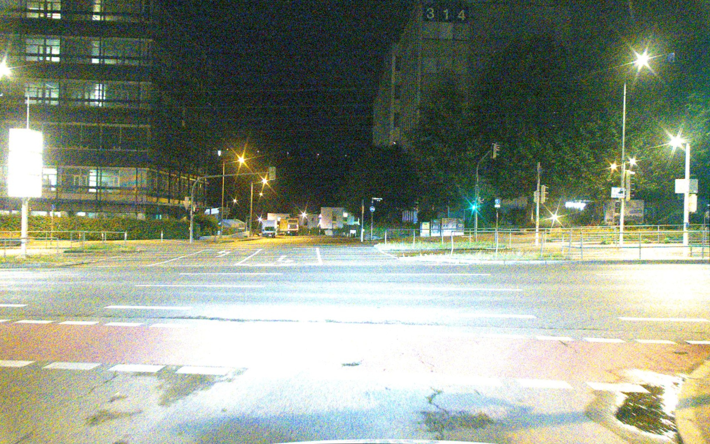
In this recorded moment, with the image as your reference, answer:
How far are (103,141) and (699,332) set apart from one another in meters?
55.5

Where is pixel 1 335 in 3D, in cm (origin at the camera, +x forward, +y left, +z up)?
(778, 468, -145)

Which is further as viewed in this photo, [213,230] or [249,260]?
[213,230]

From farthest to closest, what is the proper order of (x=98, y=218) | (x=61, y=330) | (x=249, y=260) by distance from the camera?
(x=98, y=218) > (x=249, y=260) > (x=61, y=330)

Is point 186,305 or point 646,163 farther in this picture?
point 646,163

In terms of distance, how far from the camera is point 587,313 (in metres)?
10.6

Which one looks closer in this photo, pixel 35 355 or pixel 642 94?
pixel 35 355

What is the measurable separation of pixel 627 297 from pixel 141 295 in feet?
33.4

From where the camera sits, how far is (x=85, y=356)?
265 inches

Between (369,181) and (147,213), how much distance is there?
2123 cm

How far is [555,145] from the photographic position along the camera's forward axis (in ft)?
163

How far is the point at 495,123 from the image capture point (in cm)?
5088

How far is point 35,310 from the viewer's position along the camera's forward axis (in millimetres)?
10180

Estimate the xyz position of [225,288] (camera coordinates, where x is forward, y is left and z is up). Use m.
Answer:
(13.64, 3.08, -1.53)

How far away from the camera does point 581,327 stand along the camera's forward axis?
937 centimetres

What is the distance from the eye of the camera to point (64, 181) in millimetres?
55770

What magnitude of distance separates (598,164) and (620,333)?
136ft

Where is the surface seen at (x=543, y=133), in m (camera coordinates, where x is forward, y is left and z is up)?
(51.31, -15.71, 6.94)

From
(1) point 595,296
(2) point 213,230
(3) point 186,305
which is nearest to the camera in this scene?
(3) point 186,305

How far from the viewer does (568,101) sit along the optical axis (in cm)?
4906

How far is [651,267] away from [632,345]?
1166 centimetres

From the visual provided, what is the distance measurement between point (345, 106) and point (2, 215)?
157 feet

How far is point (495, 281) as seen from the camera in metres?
15.4
